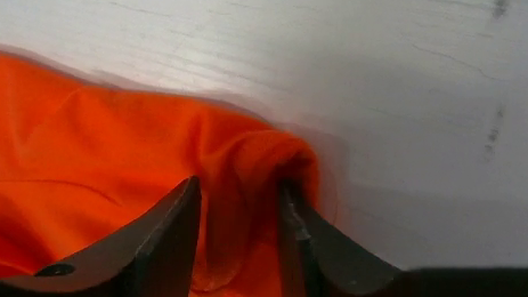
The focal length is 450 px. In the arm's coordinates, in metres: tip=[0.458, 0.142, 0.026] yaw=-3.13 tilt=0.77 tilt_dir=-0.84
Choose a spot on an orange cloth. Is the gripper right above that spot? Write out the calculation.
Orange cloth: pixel (22, 161)
Where the gripper would land: (238, 190)
Offset right in the image ≈ -0.119 m
Offset up in the image ≈ -0.015 m, after correcting for the viewing angle (in raw pixels, the point is above the landing spot)
Image right, in the arm's axes = (cos(yaw), sin(yaw)) = (cos(-3.13), sin(-3.13)) = (-1.000, -0.012)
Image up, in the arm's axes = (-sin(yaw), cos(yaw)) = (0.012, -1.000)
Move = offset right × image right + offset up × image up = -0.119 × (-1.000, -0.012) + (-0.015) × (0.012, -1.000) = (0.119, 0.016) m
Target = tip + move = (0.458, 0.142) + (0.119, 0.016) = (0.577, 0.158) m
Distance to move = √(0.119² + 0.016²) = 0.120 m
Lined up (within 0.02 m)? 0.120 ≥ 0.02, so no
